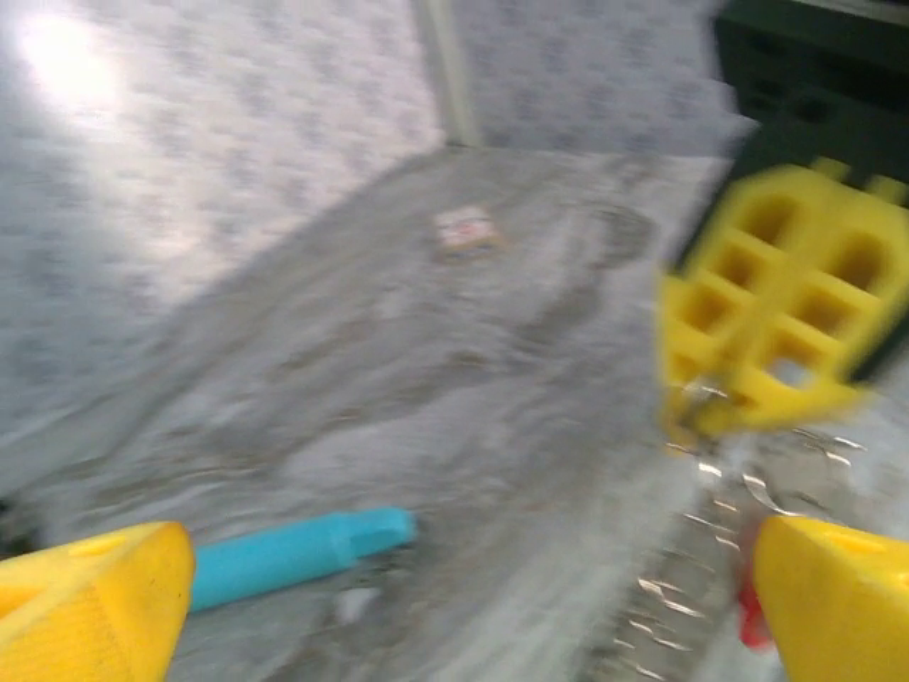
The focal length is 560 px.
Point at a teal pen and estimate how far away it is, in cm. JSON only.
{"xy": [279, 557], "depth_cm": 30.1}
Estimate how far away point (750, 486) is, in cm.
30.1
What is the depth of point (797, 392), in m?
0.117
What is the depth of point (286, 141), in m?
0.693
